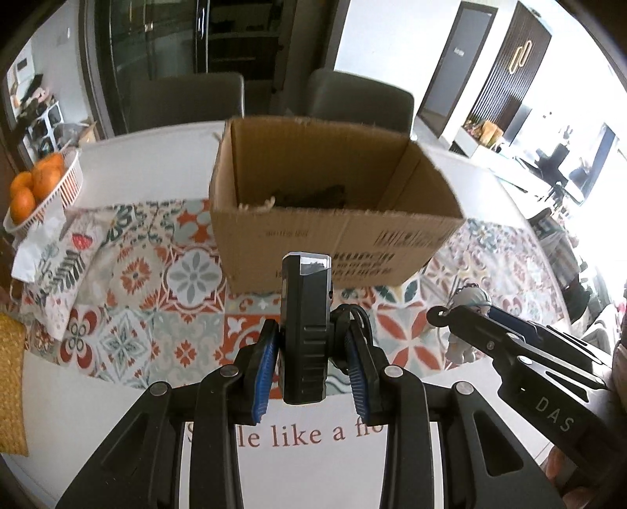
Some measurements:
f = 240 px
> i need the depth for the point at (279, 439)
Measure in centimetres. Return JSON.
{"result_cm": 20.9}
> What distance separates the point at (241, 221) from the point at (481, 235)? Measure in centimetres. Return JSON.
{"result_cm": 50.4}
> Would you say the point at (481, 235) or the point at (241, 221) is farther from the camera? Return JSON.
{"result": "point at (481, 235)"}
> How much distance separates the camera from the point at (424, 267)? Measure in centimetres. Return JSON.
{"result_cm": 35.8}
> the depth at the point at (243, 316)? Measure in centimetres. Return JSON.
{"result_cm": 27.5}
